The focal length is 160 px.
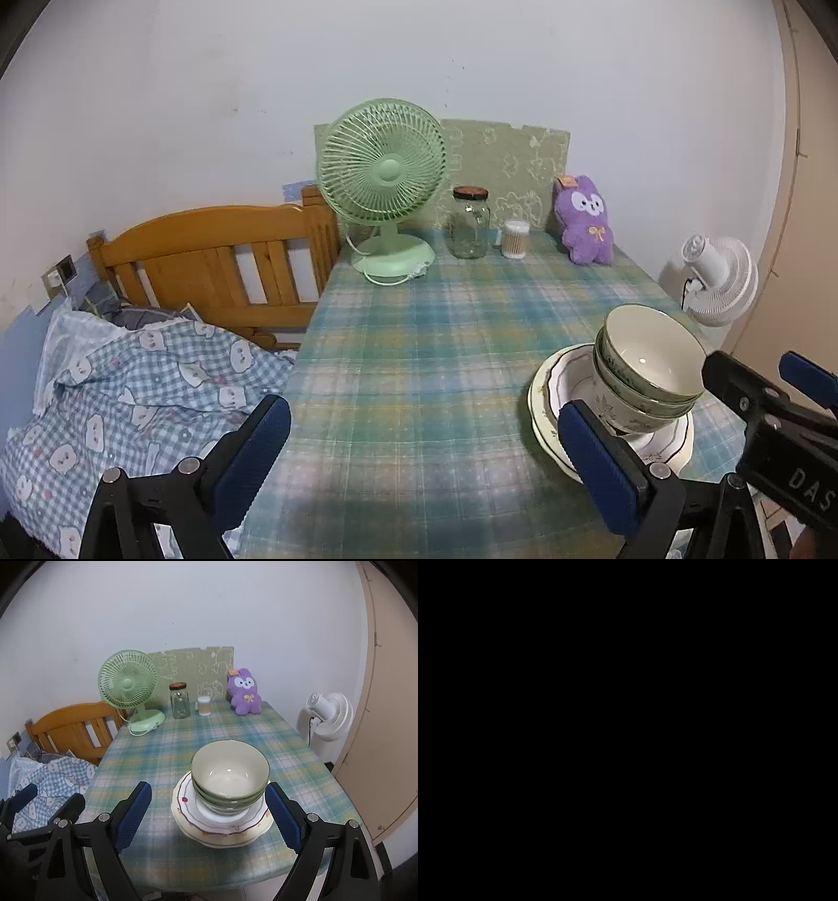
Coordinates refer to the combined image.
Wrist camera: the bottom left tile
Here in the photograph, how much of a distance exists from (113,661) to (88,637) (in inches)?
15.05

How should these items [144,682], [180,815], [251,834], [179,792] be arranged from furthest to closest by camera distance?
[144,682]
[179,792]
[180,815]
[251,834]

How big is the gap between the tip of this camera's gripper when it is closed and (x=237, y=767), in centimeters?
16.9

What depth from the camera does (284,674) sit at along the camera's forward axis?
733 mm

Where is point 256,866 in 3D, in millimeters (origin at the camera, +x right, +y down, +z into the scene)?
(86, 222, 209)

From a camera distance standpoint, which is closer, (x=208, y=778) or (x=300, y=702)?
(x=208, y=778)

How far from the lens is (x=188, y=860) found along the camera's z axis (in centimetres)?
22.9

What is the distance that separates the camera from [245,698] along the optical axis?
64.3 centimetres

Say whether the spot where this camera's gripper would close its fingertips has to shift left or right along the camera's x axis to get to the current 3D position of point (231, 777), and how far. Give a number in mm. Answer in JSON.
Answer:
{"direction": "right", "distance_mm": 41}

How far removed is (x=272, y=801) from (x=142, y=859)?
27.6 cm

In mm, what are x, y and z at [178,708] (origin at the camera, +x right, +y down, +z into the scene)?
(-118, -131, 638)

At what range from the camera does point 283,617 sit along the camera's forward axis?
21.87 inches

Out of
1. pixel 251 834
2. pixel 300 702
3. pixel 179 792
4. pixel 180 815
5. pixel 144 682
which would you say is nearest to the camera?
pixel 251 834

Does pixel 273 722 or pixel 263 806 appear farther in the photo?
pixel 273 722

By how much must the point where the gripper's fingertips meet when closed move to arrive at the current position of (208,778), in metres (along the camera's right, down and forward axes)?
(-0.001, 0.027, 0.138)

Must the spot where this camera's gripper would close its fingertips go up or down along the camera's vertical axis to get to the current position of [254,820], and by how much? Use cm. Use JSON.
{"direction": "down", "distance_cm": 10.1}

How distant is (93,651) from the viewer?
0.546 m

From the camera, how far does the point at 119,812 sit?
73 millimetres

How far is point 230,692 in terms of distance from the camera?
69.1 centimetres

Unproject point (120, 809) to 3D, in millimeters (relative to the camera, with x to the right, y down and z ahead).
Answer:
(-49, 39, 75)

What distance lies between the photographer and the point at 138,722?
0.629 m

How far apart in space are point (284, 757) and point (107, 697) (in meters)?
0.612

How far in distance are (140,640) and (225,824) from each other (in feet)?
2.461

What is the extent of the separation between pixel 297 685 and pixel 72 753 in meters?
1.458

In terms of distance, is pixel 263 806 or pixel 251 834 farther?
pixel 263 806

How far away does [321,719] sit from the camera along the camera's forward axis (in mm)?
702

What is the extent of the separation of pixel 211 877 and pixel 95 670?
2.967 ft
